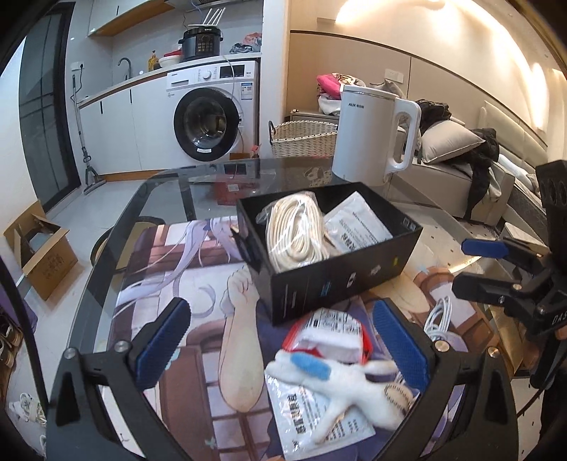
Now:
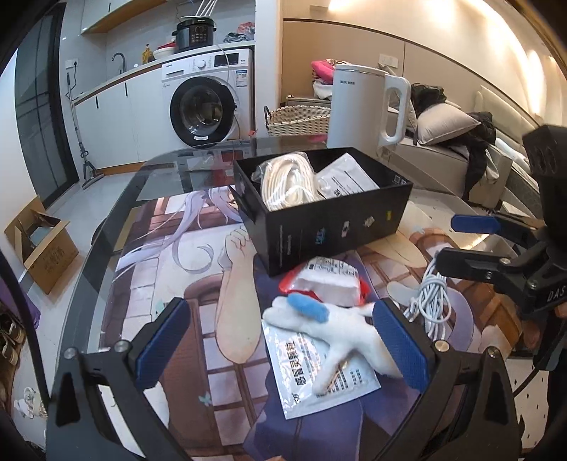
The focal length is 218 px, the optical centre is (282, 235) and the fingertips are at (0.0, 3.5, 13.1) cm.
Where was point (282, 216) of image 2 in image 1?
[288, 275]
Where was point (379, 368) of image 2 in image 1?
[375, 421]
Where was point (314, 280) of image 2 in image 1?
[318, 340]
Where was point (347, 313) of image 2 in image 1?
[348, 372]
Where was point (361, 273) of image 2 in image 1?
[365, 324]
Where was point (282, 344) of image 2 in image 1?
[284, 395]
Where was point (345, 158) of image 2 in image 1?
[354, 197]
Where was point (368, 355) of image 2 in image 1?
[365, 410]
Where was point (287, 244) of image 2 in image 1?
[292, 299]
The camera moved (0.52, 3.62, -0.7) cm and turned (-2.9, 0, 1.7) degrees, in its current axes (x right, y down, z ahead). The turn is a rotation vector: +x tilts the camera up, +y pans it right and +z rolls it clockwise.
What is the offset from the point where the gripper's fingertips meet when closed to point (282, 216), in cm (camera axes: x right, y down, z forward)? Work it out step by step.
Match in image 1: (288, 275)
Lens distortion: small
Without the rotation = (288, 275) rotated by (2.9, 0, -1.7) degrees = (289, 263)
Shift in y = 263 − 216 = 47 px
Pixels from centre = 263 − 235 = 28 px
Depth = (focal length × move down − pixels from centre × move ahead) / shift = (218 × 3.62 − 28 × (-0.7)) / 47 = (789.16 − (-19.6)) / 47 = 808.76 / 47 = 17.2 cm
Right of the camera = (x − centre x) × depth / focal length = (282 − 282) × 17.2 / 218 = 0.0 cm
Down from the camera = (y − centre y) × depth / focal length = (216 − 235) × 17.2 / 218 = -1.5 cm
From the fingertips = (right, down, depth) − fingertips = (0.0, -1.5, 17.2) − (0.0, 3.5, 13.1) = (0.0, -5.0, 4.1) cm
Between the fingers? no
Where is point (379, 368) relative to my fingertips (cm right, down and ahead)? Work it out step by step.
Match in image 1: (375, 421)
Lens distortion: too large to triangulate
Depth by eye ≈ 11.6 cm
Right of the camera ≈ 6.5 cm
Down from the camera ≈ 9.0 cm
From the fingertips = (right, down, depth) − fingertips = (6.5, 9.0, 11.6) − (0.0, 3.5, 13.1) = (6.5, 5.5, -1.5) cm
Between the fingers? no
